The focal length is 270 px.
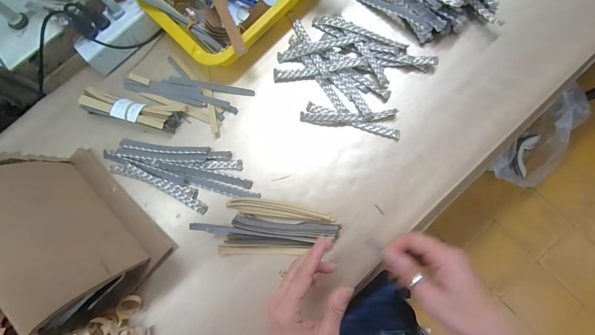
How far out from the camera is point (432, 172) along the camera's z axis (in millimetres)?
356

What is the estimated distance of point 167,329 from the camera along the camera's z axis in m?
0.351

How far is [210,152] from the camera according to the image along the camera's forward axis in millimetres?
378

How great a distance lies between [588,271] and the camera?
946mm

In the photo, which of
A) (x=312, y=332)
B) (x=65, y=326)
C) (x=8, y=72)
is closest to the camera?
(x=312, y=332)

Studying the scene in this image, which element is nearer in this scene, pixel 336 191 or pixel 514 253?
pixel 336 191

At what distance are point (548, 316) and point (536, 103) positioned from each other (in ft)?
3.332

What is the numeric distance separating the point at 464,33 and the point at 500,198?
33.12 inches

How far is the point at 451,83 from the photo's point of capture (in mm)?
378

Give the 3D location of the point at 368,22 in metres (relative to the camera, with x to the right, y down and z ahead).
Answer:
(0.108, -0.222, 0.408)

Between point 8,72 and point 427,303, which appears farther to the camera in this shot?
point 8,72

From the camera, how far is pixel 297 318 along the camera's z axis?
0.812 ft

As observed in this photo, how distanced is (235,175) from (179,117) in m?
0.122

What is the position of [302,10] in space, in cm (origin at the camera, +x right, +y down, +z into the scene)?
(0.7, -24.3, 41.2)

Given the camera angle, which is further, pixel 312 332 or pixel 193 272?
pixel 193 272

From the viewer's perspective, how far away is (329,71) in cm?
38.2

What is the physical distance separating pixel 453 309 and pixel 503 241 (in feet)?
3.175

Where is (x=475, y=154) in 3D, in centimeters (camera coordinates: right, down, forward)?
(23.6, -1.7, 35.2)

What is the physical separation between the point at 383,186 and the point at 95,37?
452 millimetres

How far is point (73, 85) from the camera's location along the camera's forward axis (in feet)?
1.382

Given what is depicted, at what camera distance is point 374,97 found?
0.381m

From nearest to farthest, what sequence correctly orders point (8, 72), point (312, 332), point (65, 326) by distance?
point (312, 332) → point (65, 326) → point (8, 72)

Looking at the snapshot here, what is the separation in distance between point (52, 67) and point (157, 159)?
0.229 meters
